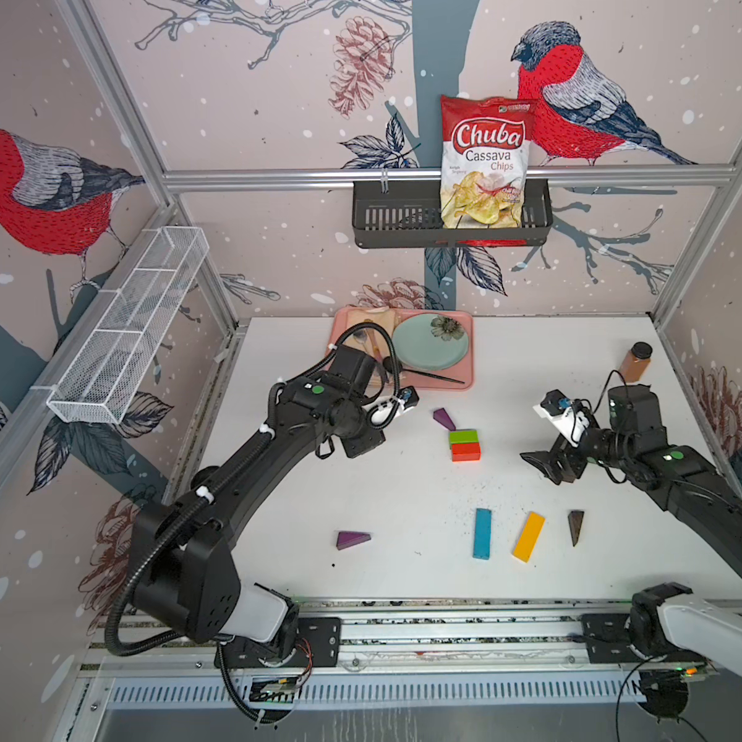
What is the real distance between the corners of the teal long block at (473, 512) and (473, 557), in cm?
8.0
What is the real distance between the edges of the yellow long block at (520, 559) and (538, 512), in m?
0.097
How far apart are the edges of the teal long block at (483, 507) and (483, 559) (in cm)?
9.4
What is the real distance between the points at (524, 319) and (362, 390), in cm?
70.7
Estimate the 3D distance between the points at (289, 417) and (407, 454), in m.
0.467
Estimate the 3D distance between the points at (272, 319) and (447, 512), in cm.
72.0
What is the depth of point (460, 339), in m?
1.164
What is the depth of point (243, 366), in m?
1.142
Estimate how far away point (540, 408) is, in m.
0.709
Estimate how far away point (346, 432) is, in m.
0.689
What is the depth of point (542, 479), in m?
0.935
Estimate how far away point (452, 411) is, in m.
1.034
